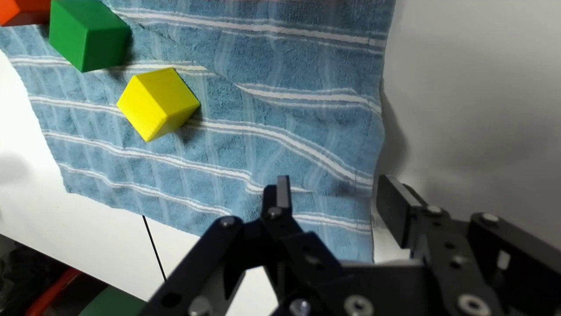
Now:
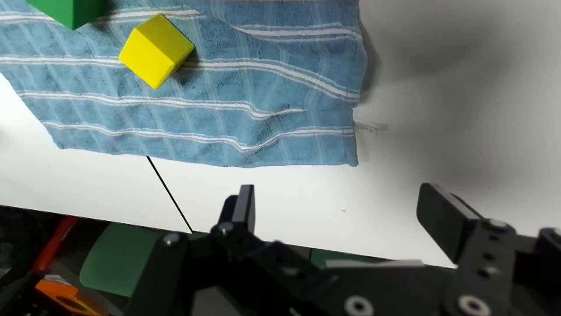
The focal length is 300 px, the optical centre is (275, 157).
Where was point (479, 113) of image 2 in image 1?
[552, 234]
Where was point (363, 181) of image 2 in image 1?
hidden
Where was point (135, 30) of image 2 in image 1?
[134, 77]
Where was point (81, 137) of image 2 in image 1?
[86, 183]
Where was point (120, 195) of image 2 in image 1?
[113, 254]
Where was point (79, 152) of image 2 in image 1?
[83, 199]
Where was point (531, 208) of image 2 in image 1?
out of view
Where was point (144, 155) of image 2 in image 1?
[140, 214]
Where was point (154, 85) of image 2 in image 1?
[146, 137]
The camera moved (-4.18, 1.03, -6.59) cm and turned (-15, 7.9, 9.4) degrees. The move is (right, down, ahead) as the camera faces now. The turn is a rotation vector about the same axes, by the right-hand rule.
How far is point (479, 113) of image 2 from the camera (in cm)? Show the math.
In image 1: (552, 234)
Lens distortion: small
Without the rotation = (552, 234) rotated by (15, -7.9, -9.4) degrees = (483, 113)
Parallax in x = 483 − 479 = 4 px, too small to triangulate
Depth by eye ≈ 32.2 cm
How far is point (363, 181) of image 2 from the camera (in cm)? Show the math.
In image 1: hidden, so can't triangulate
Depth by eye ≈ 43.2 cm
